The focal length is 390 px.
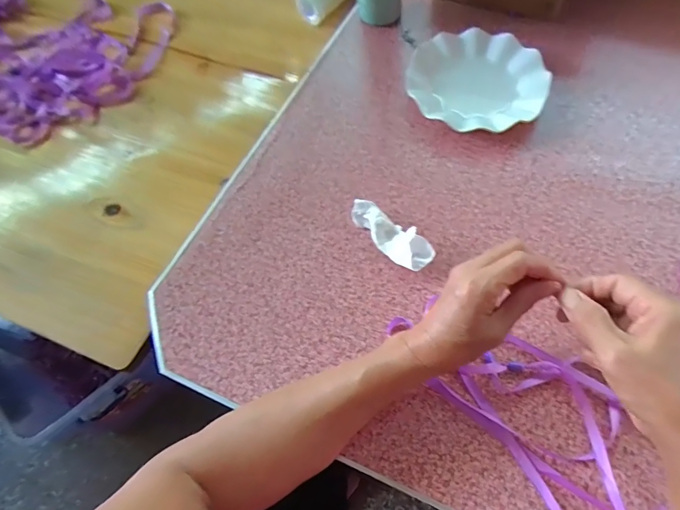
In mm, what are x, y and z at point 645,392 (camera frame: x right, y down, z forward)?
(194, 87, 219)

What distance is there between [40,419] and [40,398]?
0.203ft

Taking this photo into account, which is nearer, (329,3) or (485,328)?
(485,328)

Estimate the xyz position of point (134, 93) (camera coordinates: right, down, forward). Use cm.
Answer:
(-28.5, -22.6, 62.0)

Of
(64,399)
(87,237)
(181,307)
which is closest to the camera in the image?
(181,307)

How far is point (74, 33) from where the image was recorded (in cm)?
63.5

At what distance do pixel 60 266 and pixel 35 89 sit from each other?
0.820 ft

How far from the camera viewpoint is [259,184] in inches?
19.70

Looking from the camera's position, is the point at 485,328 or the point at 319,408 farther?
the point at 319,408

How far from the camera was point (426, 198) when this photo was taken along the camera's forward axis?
0.468m

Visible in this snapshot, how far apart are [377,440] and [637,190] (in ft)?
1.349

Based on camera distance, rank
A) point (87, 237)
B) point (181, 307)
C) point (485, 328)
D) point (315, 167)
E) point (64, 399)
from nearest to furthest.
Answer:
point (485, 328) → point (181, 307) → point (315, 167) → point (87, 237) → point (64, 399)

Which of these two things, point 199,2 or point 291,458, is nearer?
point 291,458

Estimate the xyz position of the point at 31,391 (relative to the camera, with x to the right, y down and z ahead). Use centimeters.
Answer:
(-81.9, 37.6, 113.1)

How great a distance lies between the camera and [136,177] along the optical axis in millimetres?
672

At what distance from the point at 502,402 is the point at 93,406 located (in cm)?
92.8

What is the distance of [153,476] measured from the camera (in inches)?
12.15

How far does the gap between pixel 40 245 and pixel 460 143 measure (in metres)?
0.579

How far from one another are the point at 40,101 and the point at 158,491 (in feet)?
1.937

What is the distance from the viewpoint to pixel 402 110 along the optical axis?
53.0cm

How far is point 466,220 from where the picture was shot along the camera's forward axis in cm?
44.8

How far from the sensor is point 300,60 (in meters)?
0.690

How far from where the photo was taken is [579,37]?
1.839 feet
